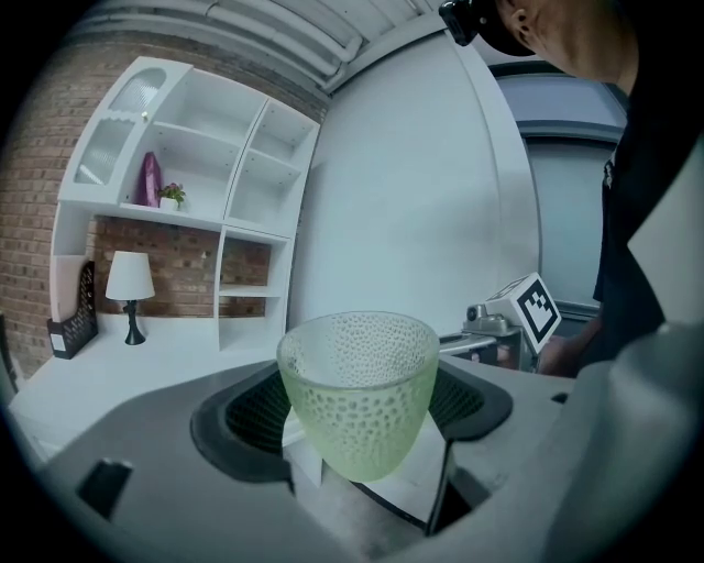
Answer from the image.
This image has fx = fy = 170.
Input: I need to know: is the spot at pixel (x=300, y=227) nearer the camera than the spot at pixel (x=437, y=145) is? (yes/no)
Output: No.
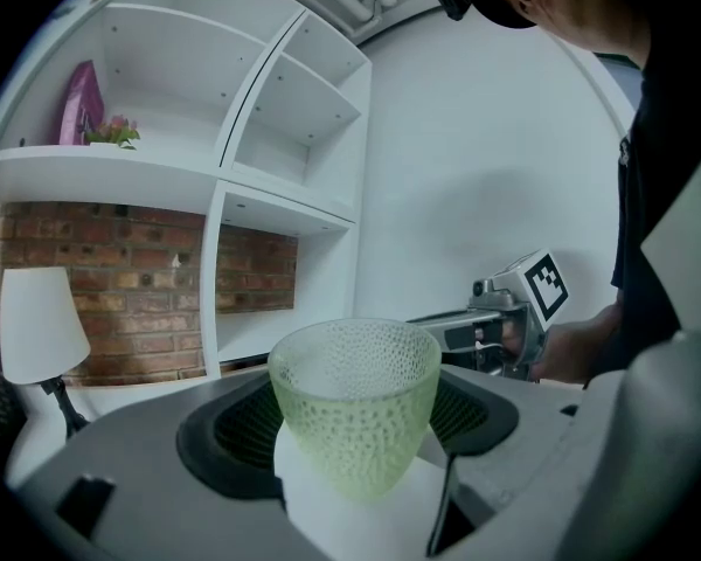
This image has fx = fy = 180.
Input: I need to know: is the pale green dimpled cup at (x=354, y=414) nearer the camera than the spot at pixel (x=471, y=326) is? (yes/no)
Output: Yes.
